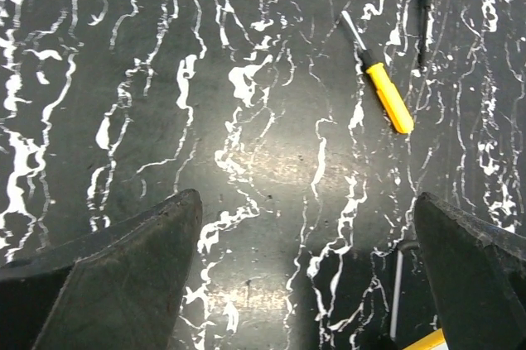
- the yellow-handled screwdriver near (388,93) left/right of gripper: right
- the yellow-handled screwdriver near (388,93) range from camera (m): 0.388
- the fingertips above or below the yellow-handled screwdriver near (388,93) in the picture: below
